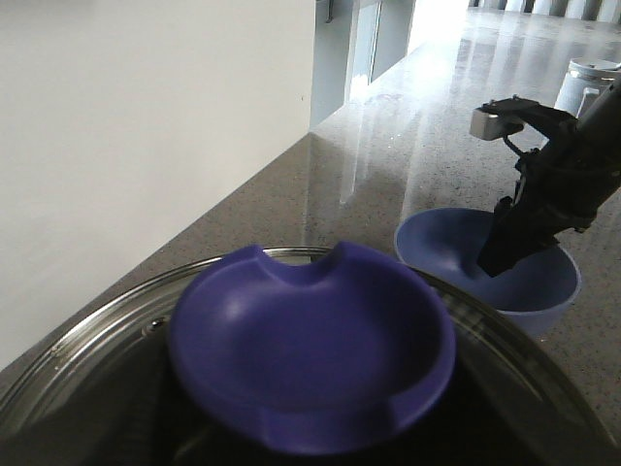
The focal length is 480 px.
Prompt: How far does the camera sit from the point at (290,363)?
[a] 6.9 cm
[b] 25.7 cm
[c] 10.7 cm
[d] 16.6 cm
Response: [c]

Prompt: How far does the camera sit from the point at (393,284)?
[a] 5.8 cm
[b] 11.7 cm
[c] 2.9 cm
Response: [b]

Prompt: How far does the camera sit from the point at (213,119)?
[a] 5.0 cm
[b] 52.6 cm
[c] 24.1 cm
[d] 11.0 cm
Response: [b]

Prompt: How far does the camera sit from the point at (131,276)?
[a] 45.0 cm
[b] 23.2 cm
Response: [a]

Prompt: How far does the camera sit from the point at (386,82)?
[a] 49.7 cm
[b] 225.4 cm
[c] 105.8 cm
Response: [c]

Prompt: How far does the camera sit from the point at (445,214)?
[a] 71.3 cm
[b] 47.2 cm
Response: [b]

